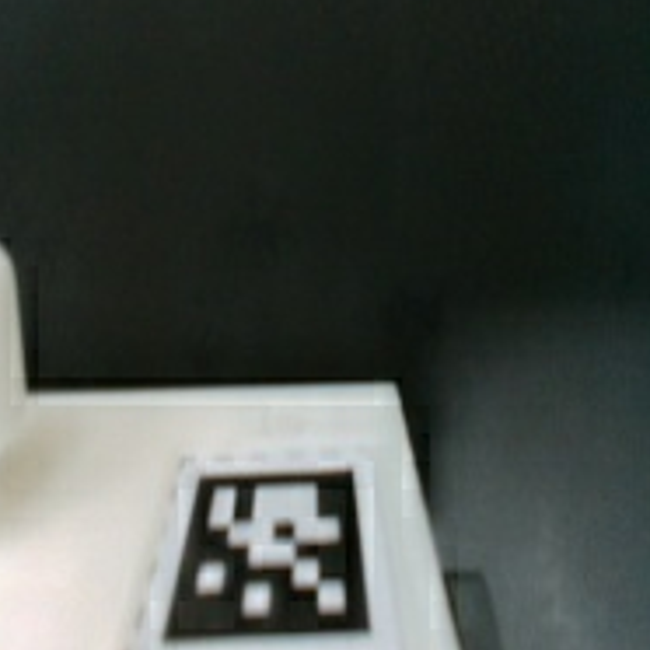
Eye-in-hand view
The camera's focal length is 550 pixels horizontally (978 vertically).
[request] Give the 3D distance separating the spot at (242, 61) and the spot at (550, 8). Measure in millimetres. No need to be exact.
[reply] ~47 millimeters
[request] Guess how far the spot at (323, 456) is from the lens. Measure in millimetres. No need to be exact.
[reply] ~82 millimeters
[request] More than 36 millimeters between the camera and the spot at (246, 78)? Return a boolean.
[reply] true
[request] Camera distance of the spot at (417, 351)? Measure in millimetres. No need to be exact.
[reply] ~92 millimeters
